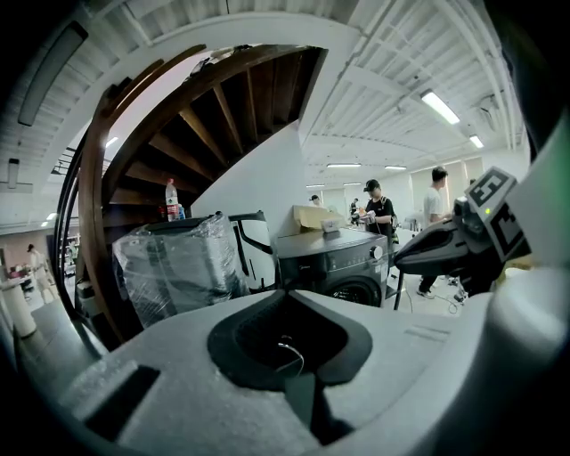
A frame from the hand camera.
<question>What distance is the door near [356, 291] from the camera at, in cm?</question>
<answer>The door near [356, 291] sits about 63.9 centimetres away.</answer>
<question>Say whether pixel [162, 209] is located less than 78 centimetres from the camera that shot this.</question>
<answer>no</answer>
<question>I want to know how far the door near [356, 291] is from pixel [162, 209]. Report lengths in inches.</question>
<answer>approx 68.2 inches</answer>
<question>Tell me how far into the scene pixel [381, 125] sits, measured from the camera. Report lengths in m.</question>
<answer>Roughly 2.028 metres from the viewpoint.</answer>
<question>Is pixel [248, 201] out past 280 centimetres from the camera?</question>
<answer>no</answer>
